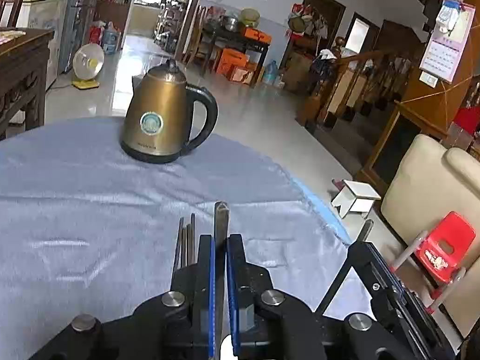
(1) Is the brass-coloured electric kettle narrow enough to fit between gripper fingers opened all the way to 30 cm? Return a boolean.
Solution: true
(2) Assuming the camera doesn't move, which way should the brass-coloured electric kettle be pushed sideways so it sits in the horizontal centre of the image?
Solution: right
